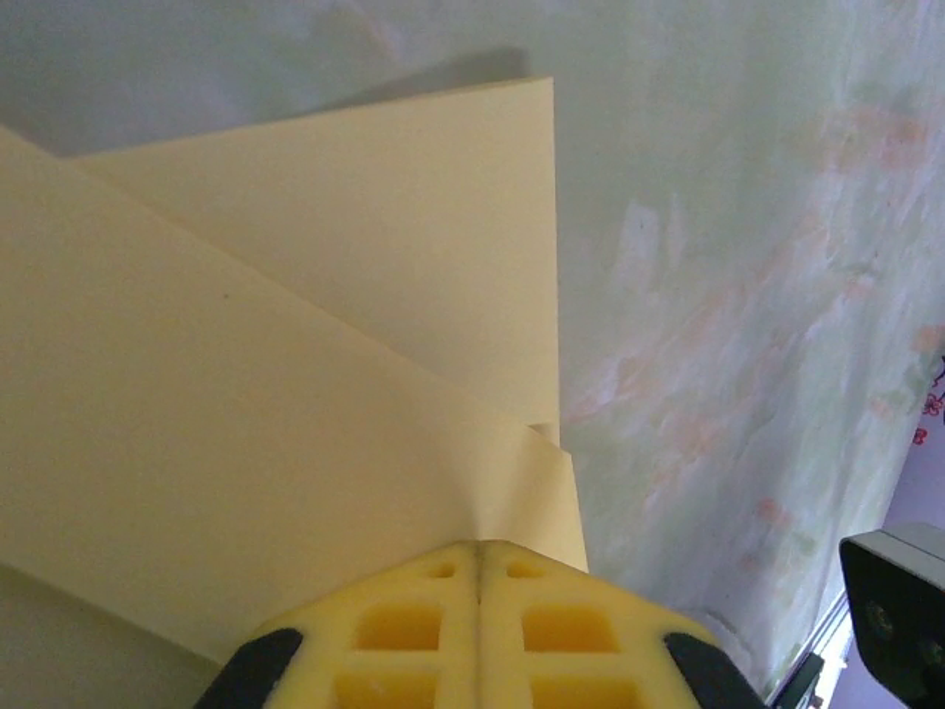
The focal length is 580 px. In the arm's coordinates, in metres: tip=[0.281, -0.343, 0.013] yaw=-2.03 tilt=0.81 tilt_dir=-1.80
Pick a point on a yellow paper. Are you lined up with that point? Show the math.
Yellow paper: at (217, 457)
Going straight down, the gripper lands at: (479, 535)
Offset right in the picture ≈ -0.038 m
Offset up in the picture ≈ 0.030 m
Picture right, in the arm's axes = (cos(yaw), sin(yaw)) = (cos(-2.03), sin(-2.03)) = (-0.443, -0.896)
Picture up, in the arm's axes = (-sin(yaw), cos(yaw)) = (0.896, -0.443)
Move = offset right × picture right + offset up × picture up = -0.038 × (-0.443, -0.896) + 0.030 × (0.896, -0.443) = (0.044, 0.021) m
Target = tip + move = (0.281, -0.343) + (0.044, 0.021) = (0.325, -0.322) m
Length of the move = √(0.044² + 0.021²) = 0.049 m
Lined up (within 0.02 m)? 0.049 ≥ 0.02, so no
